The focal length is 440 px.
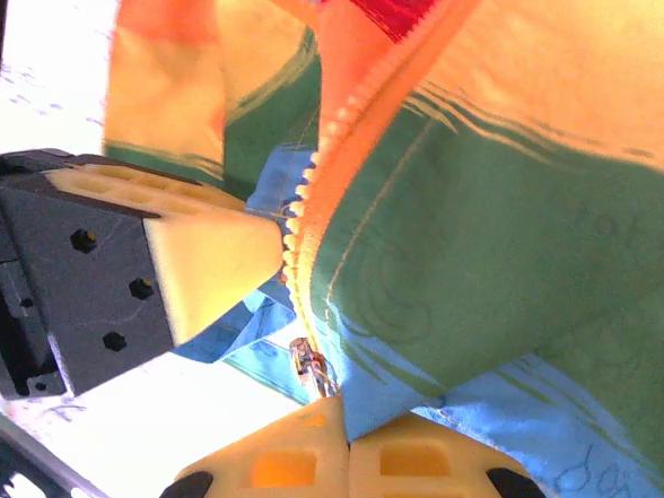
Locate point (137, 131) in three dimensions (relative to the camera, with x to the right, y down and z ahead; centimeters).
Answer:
(-10.2, -6.1, 23.2)

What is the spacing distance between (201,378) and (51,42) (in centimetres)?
23.5

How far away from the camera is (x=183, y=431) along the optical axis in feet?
0.831

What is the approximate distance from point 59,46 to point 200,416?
246 millimetres

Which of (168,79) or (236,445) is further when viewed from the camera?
(168,79)

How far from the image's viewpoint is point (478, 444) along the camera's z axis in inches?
2.72

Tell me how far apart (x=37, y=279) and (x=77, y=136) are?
0.680 ft

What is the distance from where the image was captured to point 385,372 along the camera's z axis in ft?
0.255

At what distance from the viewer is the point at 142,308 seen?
114 millimetres

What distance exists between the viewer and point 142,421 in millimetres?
270

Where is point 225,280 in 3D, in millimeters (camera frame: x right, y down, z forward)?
(-29, 9, 123)

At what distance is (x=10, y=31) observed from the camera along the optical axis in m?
0.305

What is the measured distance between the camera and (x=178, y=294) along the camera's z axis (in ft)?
0.372

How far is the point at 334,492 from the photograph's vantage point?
58mm

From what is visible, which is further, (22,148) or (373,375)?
(22,148)

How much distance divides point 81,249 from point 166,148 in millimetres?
133

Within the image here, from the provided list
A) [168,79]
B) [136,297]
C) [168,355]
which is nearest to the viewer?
[136,297]

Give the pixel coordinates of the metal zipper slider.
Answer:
(309, 364)
